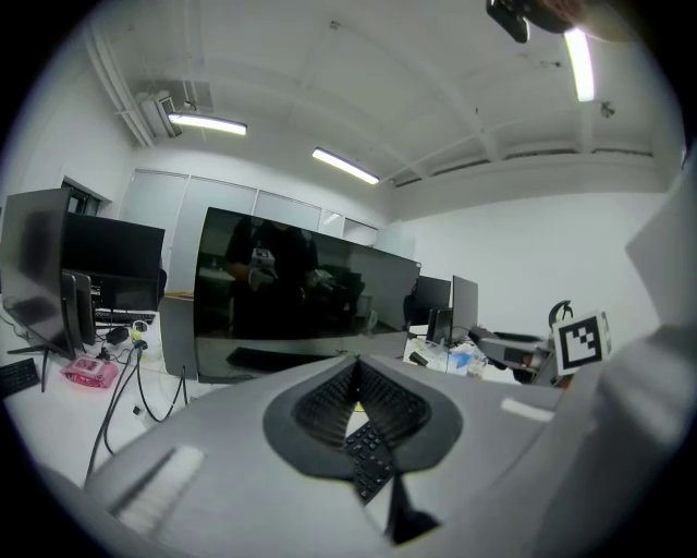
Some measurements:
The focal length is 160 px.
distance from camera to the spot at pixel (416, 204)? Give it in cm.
329 centimetres
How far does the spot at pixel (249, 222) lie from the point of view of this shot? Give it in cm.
28 centimetres
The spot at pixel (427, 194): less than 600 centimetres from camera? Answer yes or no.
Yes
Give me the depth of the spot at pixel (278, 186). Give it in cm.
251 centimetres
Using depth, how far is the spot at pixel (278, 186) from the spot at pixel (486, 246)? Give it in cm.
352 centimetres
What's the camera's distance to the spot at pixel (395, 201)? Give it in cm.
383 centimetres
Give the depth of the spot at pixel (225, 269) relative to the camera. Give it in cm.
27 centimetres
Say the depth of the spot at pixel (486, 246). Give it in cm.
203 centimetres
